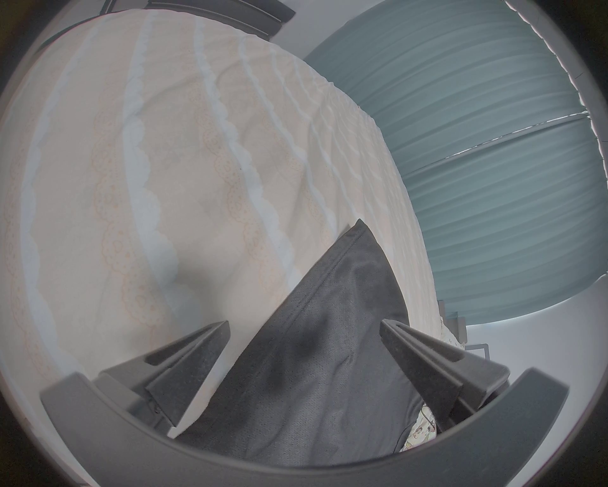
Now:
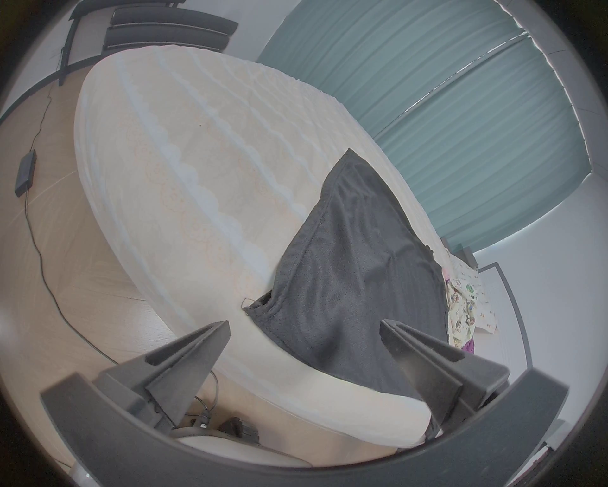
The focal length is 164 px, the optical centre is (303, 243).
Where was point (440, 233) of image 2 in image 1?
[440, 298]
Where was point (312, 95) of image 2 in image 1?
[344, 107]
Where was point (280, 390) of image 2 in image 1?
out of view
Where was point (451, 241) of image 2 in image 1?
[448, 307]
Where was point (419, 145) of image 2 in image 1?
[449, 198]
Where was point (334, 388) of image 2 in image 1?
out of view
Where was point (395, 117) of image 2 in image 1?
[433, 160]
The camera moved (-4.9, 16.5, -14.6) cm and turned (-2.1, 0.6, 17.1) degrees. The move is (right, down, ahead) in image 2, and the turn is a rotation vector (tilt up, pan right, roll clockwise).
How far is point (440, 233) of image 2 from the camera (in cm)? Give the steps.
Same point in image 1: (440, 298)
Lens distortion: too large to triangulate
Depth ≈ 149.4 cm
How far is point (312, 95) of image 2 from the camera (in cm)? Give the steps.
Same point in image 1: (344, 107)
Lens distortion: too large to triangulate
Depth ≈ 54.6 cm
